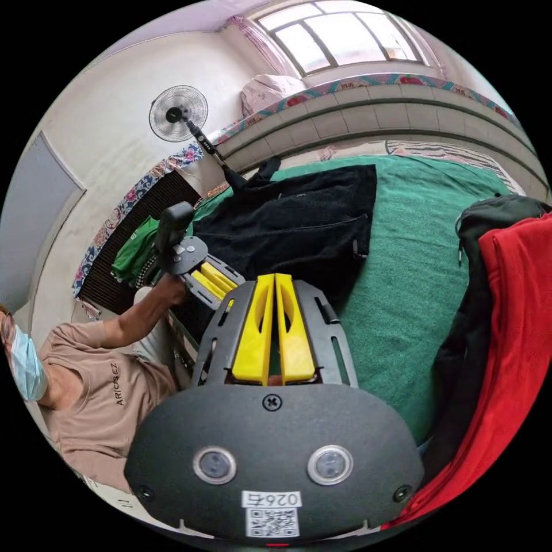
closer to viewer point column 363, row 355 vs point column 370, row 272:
Point column 363, row 355.
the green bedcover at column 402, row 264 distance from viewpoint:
28.1 cm.
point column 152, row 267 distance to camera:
100.3 cm.
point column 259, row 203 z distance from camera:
67.3 cm.
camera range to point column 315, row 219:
42.9 cm.
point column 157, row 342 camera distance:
62.3 cm.
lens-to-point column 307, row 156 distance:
83.9 cm.
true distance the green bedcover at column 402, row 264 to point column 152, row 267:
141.6 cm.
